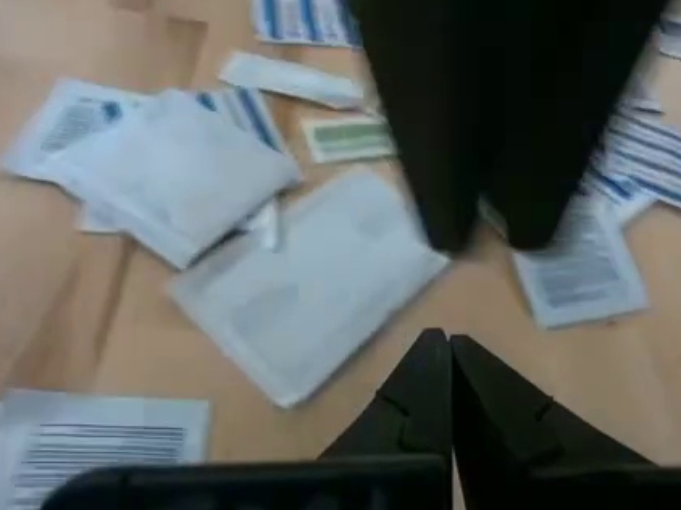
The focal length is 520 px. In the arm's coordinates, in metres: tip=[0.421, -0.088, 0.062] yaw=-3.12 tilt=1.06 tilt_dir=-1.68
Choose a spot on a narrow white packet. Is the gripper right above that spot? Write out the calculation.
Narrow white packet: pixel (252, 71)
Spot straight below the gripper: (454, 355)
Error right in the picture ≈ -0.070 m
Error up in the picture ≈ 0.149 m
Picture right, in the arm's axes = (cos(yaw), sin(yaw)) = (cos(-3.12), sin(-3.12)) = (-1.000, -0.022)
Picture up, in the arm's axes = (-sin(yaw), cos(yaw)) = (0.022, -1.000)
Move = error right × picture right + error up × picture up = -0.070 × (-1.000, -0.022) + 0.149 × (0.022, -1.000) = (0.073, -0.147) m
New position = tip + move = (0.421, -0.088) + (0.073, -0.147) = (0.494, -0.235) m
Distance to move = √(0.073² + (-0.147)²) = 0.164 m
Lined up (within 0.02 m)? 0.164 ≥ 0.02, so no
